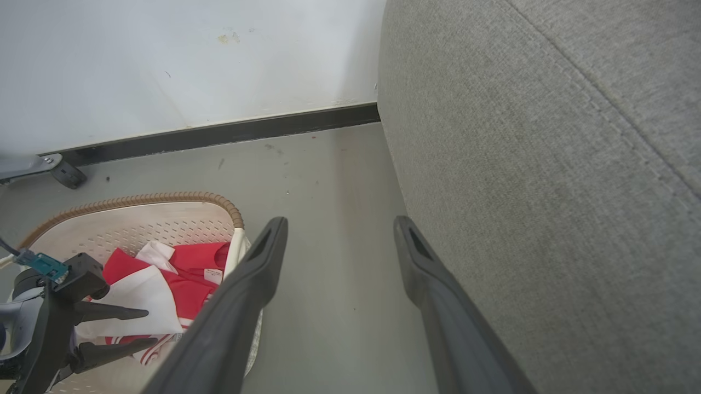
(1) Taking 60 mm as the threshold, is point 601,268 beyond it from the camera?
Solution: Yes.
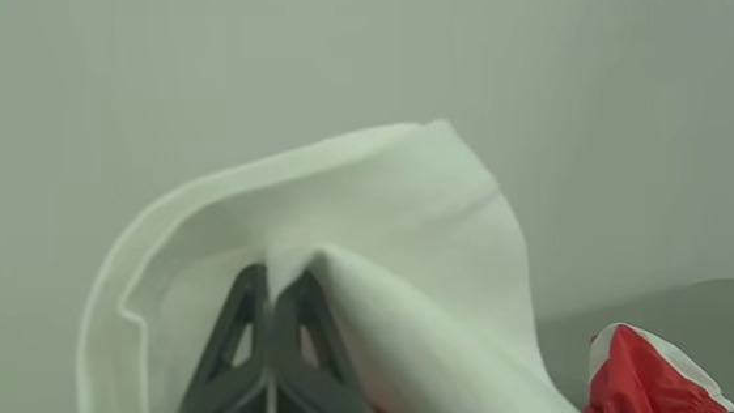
(2) Taking 1000 mm as the threshold, is point 276,38 beyond it from the camera?
Solution: No.
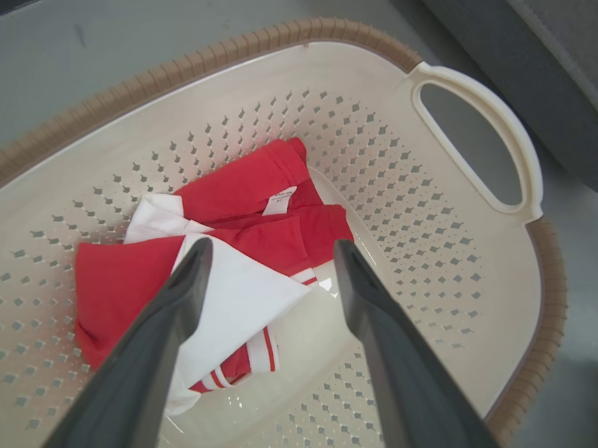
(3) Taking 230 mm as the threshold, is point 75,25 beyond it from the camera?
Solution: Yes.
